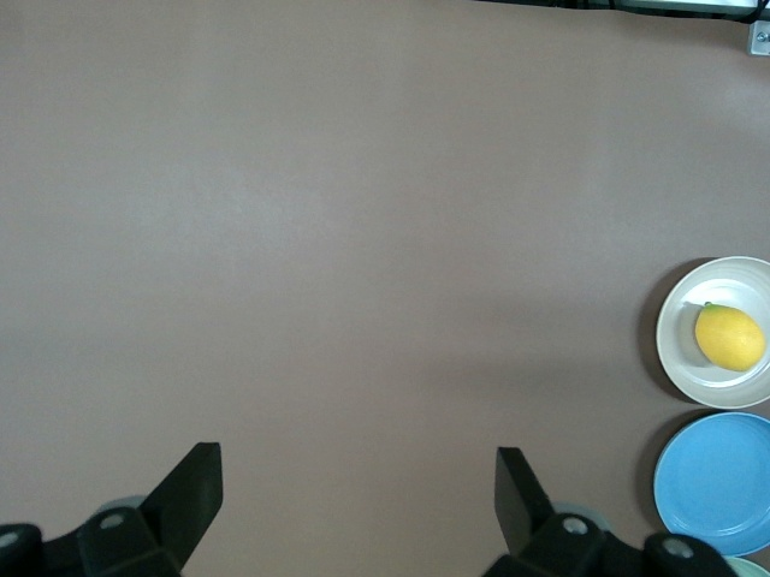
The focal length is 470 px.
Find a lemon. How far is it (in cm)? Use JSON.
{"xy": [728, 335], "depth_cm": 55.5}
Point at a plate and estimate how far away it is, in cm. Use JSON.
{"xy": [712, 471], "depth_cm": 62.0}
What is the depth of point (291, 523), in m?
0.632
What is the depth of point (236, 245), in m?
0.605
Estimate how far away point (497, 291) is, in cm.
61.2
